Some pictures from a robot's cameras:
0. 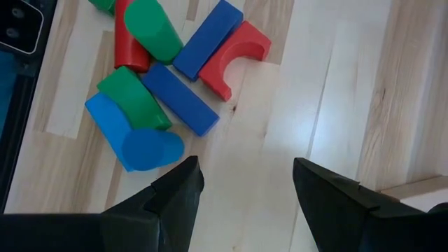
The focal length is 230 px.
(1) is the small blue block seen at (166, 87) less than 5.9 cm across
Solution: yep
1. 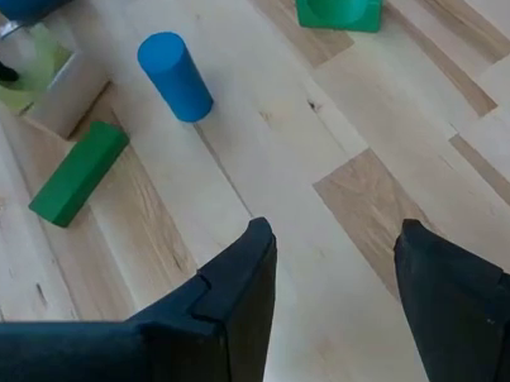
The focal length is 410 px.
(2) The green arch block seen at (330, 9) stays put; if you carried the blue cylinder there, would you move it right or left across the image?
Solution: right
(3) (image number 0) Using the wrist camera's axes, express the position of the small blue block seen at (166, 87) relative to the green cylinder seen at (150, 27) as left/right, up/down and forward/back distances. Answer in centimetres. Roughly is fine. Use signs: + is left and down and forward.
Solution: [+0, +3, +4]
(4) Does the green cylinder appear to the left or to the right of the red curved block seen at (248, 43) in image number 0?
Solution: left
